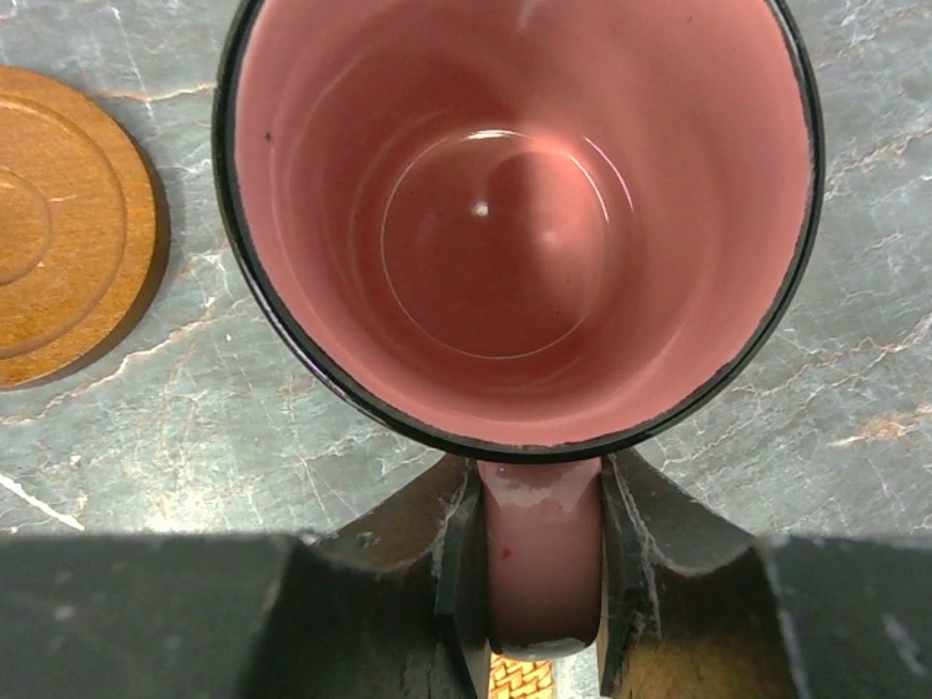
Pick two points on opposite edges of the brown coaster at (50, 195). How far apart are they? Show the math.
Real span ≈ 10.0 cm
Edges: (51, 79), (51, 376)
Span in pixels = 376 − 79 = 297 px
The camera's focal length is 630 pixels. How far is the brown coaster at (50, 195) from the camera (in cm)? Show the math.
Distance = focal length × real span / span in pixels = 630 × 10.0 / 297 = 21.2 cm
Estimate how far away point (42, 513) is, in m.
0.21
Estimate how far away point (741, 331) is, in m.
0.10
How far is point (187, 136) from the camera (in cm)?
22.6
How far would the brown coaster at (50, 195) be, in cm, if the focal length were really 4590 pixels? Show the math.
Distance = focal length × real span / span in pixels = 4590 × 10.0 / 297 = 154.5 cm
